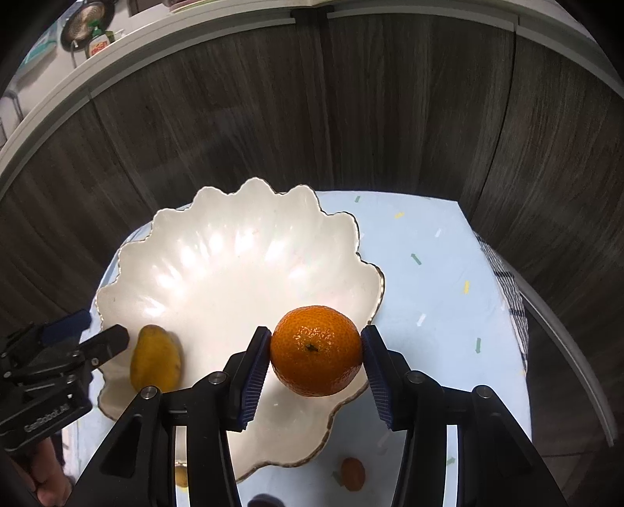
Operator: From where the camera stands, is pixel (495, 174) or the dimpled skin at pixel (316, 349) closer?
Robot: The dimpled skin at pixel (316, 349) sits closer.
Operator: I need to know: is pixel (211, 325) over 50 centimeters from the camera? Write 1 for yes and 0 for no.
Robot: 0
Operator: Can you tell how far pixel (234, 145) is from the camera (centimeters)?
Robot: The depth is 41.9 centimeters.
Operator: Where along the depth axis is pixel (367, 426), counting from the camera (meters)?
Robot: 0.158 meters or so.
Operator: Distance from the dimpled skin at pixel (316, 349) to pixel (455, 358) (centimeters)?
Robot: The distance is about 15.8 centimeters.
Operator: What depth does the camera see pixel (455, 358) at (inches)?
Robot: 7.0 inches or so.
